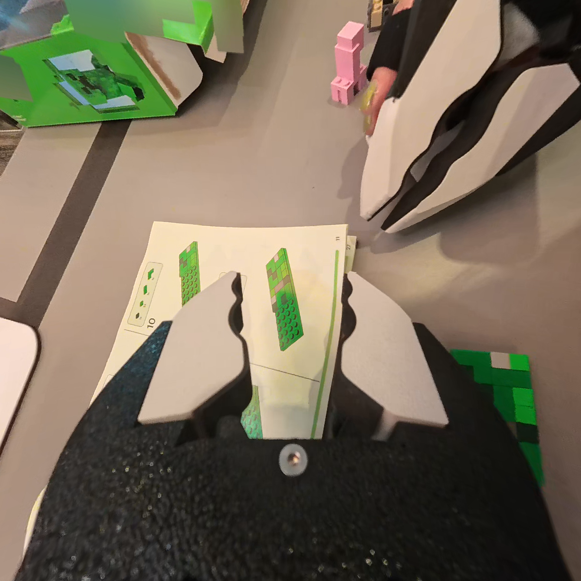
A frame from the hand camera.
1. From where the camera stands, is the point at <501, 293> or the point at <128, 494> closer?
the point at <128, 494>
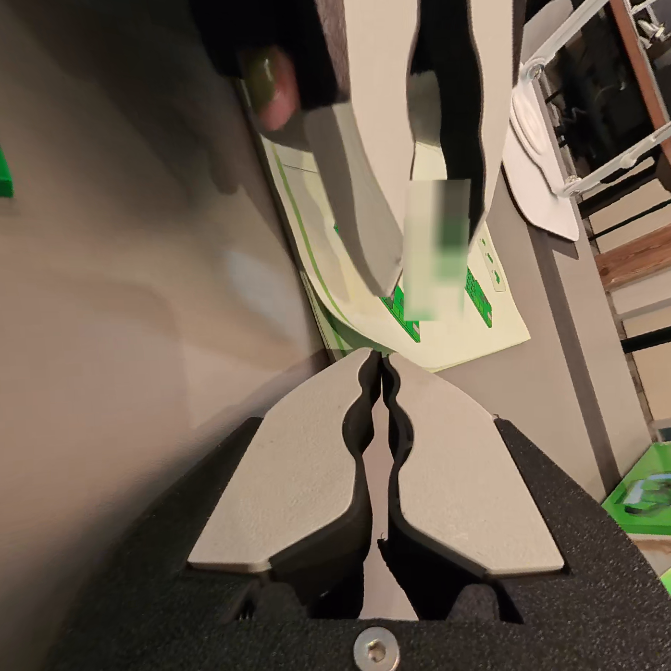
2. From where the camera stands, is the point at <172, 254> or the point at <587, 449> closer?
the point at <172, 254>
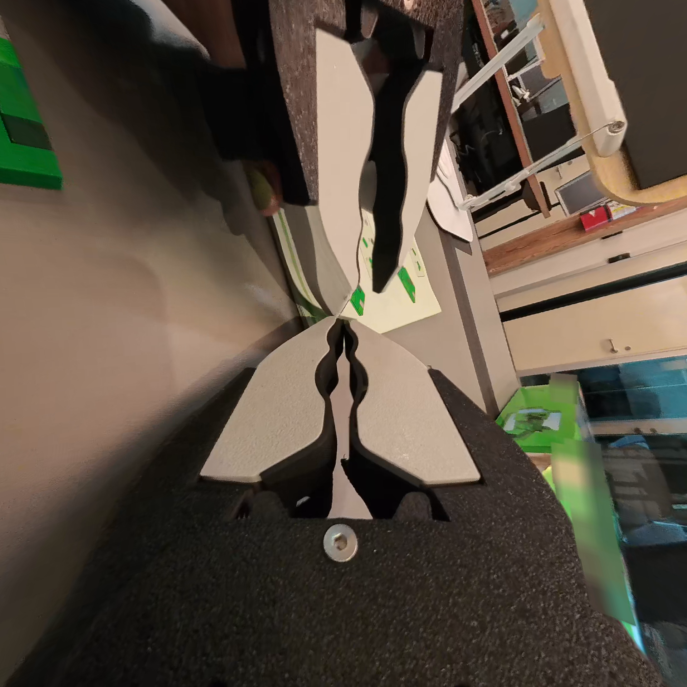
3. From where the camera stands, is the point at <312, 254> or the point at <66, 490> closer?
the point at <66, 490>
